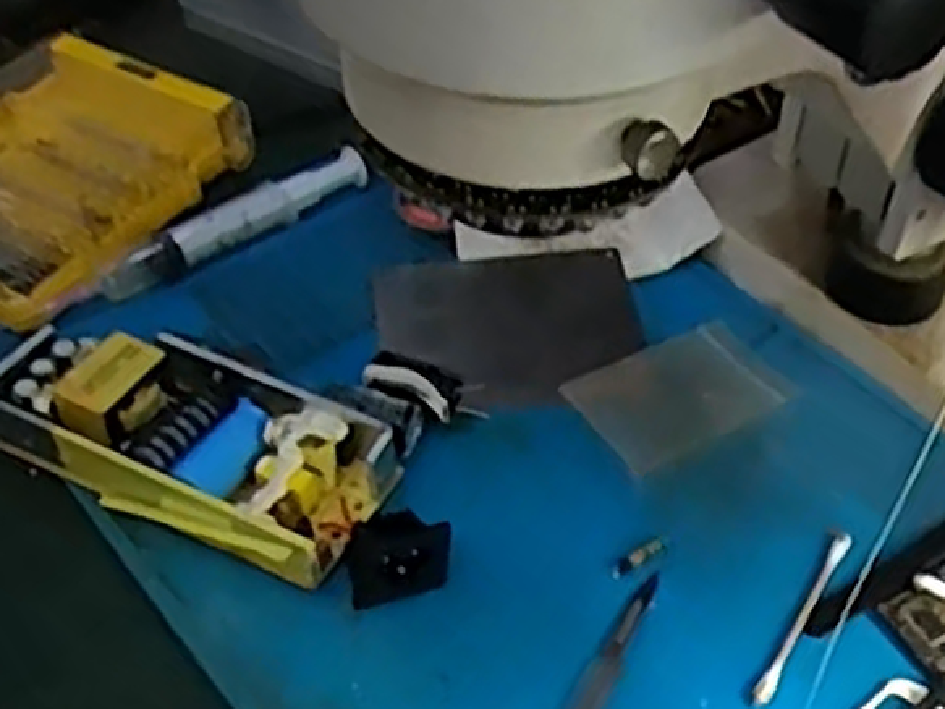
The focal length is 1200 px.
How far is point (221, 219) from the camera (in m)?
0.48
